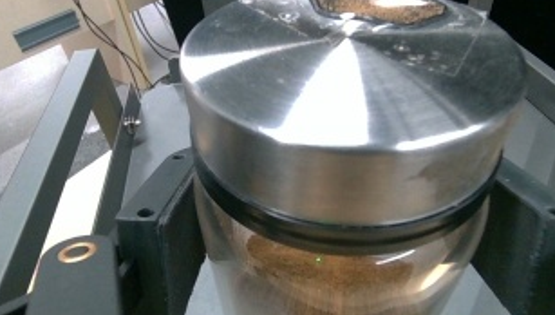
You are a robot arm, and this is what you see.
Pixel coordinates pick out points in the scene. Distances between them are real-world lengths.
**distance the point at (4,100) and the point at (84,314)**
70.2 in

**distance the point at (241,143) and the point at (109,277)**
1.2 in

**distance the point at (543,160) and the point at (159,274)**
8.1 in

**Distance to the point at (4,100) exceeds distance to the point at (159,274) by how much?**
56.3 in

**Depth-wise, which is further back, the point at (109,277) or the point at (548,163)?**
the point at (548,163)

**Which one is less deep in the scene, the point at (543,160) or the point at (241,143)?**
the point at (241,143)

